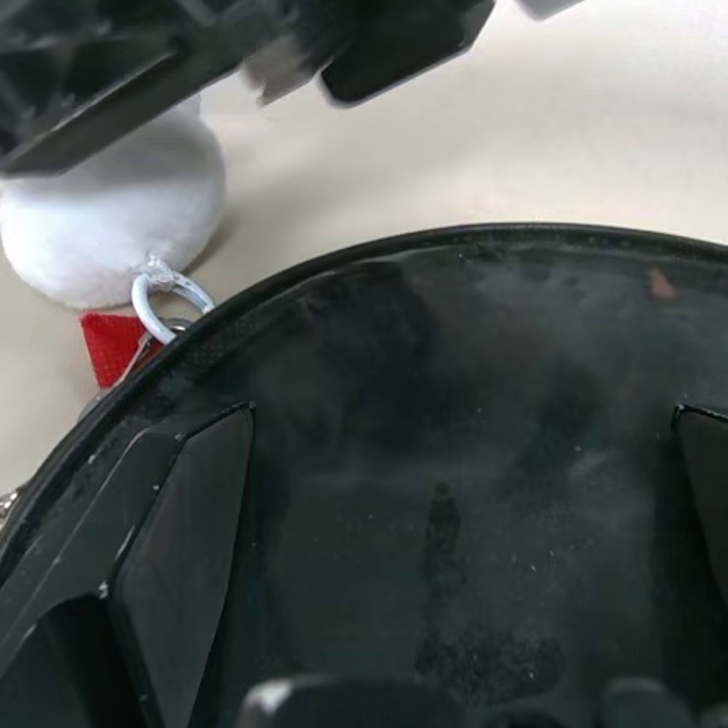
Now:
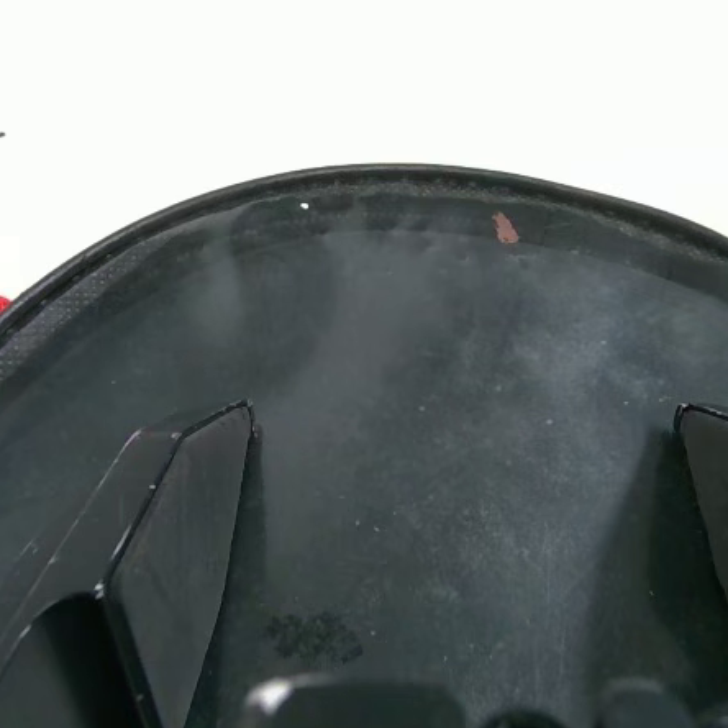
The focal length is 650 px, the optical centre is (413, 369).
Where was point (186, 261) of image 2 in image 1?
[348, 288]
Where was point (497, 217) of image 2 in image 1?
[652, 273]
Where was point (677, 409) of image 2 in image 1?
on the gripper
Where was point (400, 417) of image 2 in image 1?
[555, 456]
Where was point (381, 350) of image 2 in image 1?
[535, 388]
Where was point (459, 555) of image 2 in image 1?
[617, 601]
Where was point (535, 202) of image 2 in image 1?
[691, 257]
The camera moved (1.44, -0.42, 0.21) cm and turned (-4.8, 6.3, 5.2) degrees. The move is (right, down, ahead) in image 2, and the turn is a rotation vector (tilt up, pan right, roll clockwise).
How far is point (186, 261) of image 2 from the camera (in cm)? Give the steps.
Match in image 1: (348, 288)
Lens distortion: small
With the camera's turn undone = (348, 288) rotated by (4.8, -6.3, -5.2) degrees = (263, 240)
Shift in x = 263 − 186 = 77 px
Pixels from centre = 263 − 413 = -150 px
Depth = (focal length × move right − pixels from centre × move ahead) ÷ shift = (650 × 1.44 − (-150) × 0.21) ÷ 77 = (936 − (-31.5)) ÷ 77 = 967.5 ÷ 77 = 12.6 cm
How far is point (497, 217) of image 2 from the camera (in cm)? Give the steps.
Match in image 1: (652, 273)
Lens distortion: small
With the camera's turn undone = (652, 273) rotated by (4.8, -6.3, -5.2) degrees = (565, 203)
Shift in x = 565 − 497 = 68 px
Pixels from centre = 565 − 413 = 152 px
Depth = (focal length × move right − pixels from centre × move ahead) ÷ shift = (650 × 1.44 − 152 × 0.21) ÷ 68 = (936 − 31.92) ÷ 68 = 904.08 ÷ 68 = 13.3 cm
